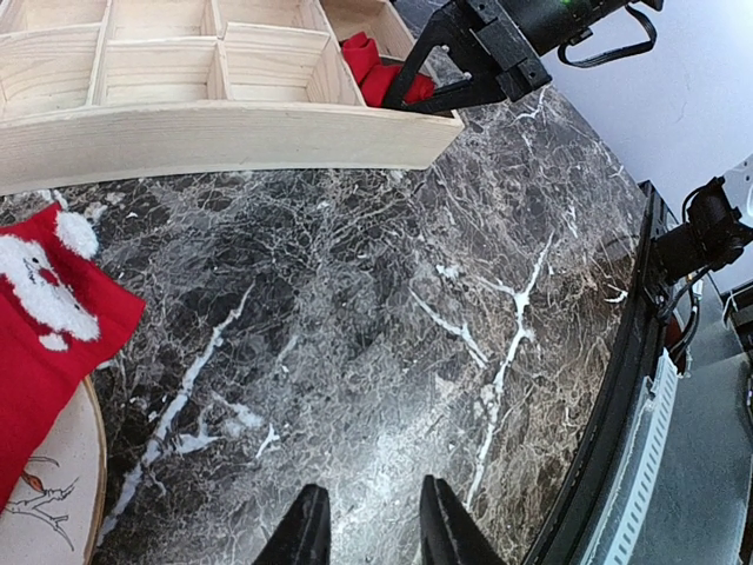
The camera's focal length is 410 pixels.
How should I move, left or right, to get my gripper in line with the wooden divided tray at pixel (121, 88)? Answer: Left.
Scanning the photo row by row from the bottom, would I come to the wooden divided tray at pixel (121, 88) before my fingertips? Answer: No.
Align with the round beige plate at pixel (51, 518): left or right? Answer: Left.
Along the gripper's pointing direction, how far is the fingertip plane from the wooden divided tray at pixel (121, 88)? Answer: About 17.8 centimeters.
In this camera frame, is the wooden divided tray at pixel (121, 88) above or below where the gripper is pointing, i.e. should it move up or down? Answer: Up.
